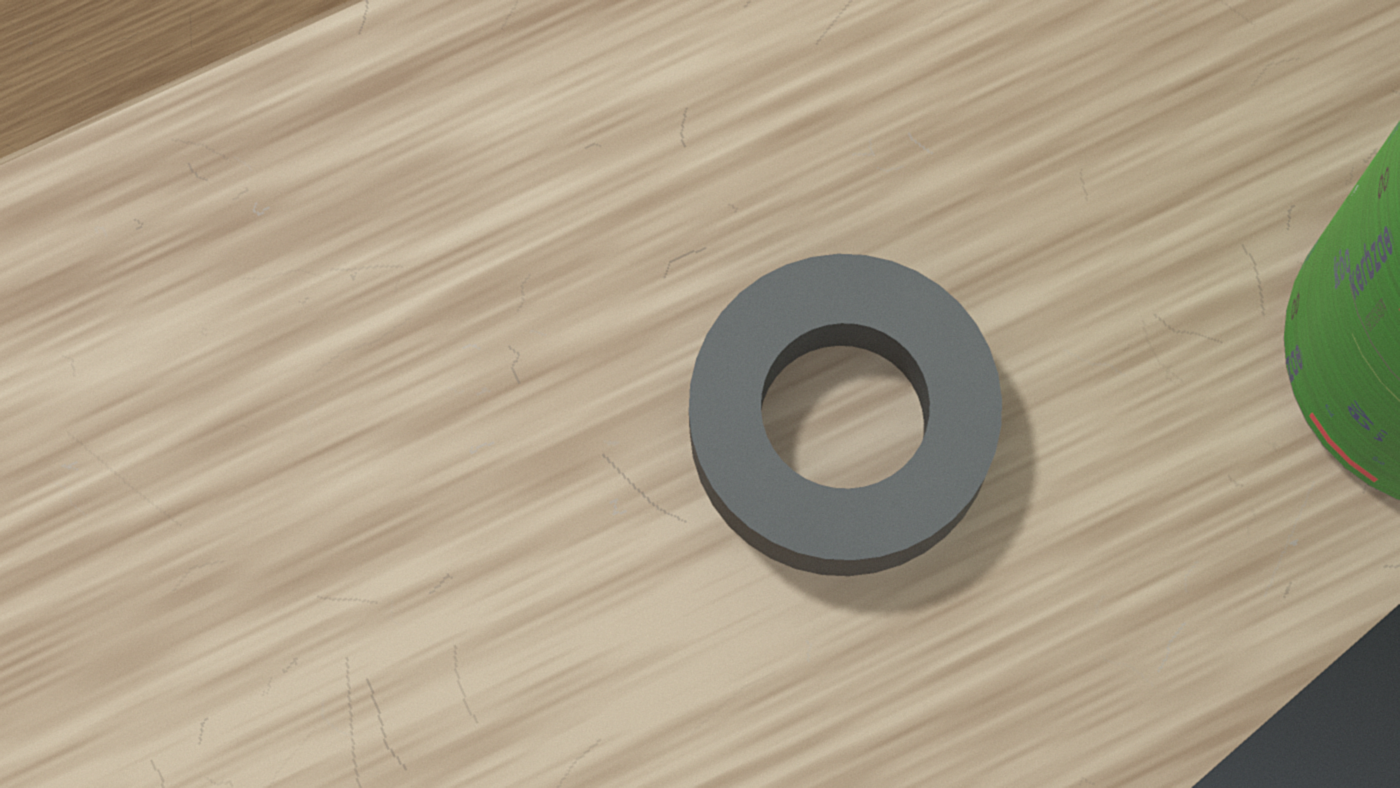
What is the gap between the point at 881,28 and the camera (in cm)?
66.1

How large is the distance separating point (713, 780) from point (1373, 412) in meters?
0.14

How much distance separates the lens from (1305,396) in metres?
0.63

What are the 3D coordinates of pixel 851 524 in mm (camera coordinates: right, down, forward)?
(28, 24, 621)

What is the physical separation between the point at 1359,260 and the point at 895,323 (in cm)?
9.8

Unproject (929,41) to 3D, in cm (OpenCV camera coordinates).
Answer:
(4.6, -7.0, 66.1)

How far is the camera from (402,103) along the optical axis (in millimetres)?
659

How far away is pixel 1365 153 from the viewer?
0.66 meters

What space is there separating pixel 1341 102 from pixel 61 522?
0.870ft

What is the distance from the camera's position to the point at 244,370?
647 millimetres

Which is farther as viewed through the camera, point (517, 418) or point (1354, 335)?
point (517, 418)

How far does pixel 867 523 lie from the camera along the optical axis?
62.1 centimetres

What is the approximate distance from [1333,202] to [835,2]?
106 millimetres

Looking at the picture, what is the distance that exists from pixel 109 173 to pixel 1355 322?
0.808 feet

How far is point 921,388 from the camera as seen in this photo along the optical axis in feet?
2.09

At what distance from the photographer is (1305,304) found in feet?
2.03

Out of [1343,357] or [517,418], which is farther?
[517,418]

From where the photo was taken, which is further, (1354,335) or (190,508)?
(190,508)

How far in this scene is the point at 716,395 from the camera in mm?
626

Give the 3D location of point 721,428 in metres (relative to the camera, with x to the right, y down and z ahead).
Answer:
(0.004, 0.007, 0.625)
